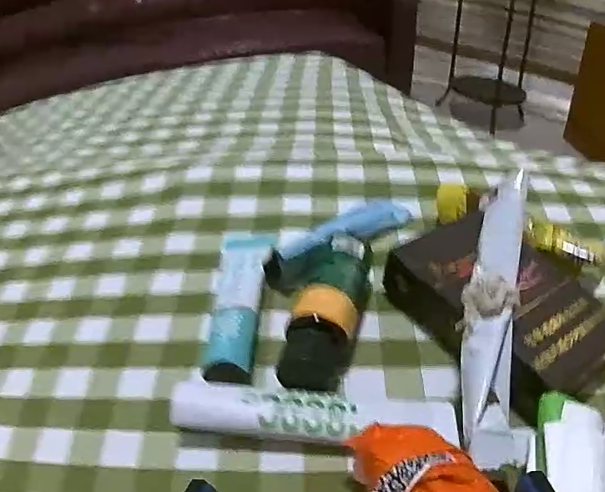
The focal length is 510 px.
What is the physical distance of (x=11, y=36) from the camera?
166.6cm

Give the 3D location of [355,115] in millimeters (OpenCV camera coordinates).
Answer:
(40, -108, 409)

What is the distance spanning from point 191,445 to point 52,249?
155 mm

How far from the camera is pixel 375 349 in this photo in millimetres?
190

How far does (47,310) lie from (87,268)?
3.1cm

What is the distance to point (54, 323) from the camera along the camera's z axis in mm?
210

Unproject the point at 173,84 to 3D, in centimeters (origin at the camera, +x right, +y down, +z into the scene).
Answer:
(-13.5, -17.1, 50.5)

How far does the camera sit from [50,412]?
6.77 inches

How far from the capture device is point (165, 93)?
1.572 feet

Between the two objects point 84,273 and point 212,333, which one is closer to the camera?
point 212,333

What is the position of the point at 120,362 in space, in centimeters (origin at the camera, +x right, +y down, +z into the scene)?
(-7.3, 4.3, 19.0)

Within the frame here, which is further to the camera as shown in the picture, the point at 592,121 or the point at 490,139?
the point at 592,121

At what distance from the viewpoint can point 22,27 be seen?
167.4 cm

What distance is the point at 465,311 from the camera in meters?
0.161

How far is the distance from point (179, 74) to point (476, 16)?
1645 millimetres

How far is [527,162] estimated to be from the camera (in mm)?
309

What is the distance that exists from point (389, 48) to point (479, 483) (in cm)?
164.5

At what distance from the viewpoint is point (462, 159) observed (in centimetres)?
30.5

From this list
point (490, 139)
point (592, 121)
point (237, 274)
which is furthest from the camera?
point (592, 121)

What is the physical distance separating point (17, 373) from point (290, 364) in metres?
0.120

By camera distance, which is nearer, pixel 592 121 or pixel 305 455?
pixel 305 455

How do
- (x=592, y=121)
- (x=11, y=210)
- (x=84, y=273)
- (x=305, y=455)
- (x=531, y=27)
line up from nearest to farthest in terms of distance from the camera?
(x=305, y=455), (x=84, y=273), (x=11, y=210), (x=592, y=121), (x=531, y=27)

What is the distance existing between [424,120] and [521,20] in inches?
63.96
